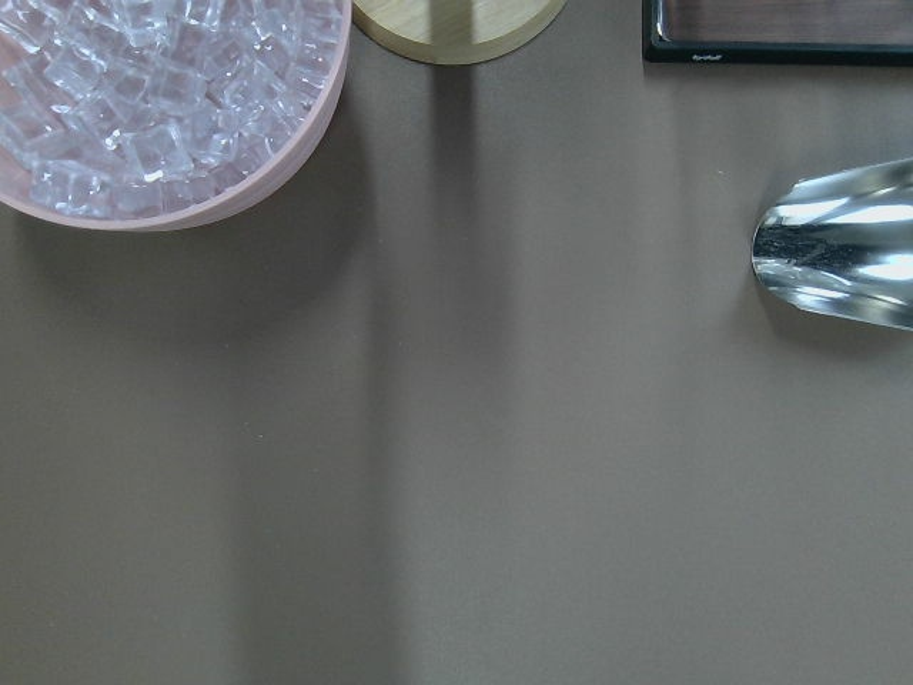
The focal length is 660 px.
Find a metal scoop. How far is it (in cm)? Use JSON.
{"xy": [842, 257], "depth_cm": 35.2}
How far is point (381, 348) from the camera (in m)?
0.37
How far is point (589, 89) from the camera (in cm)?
38.0
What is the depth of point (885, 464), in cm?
36.6
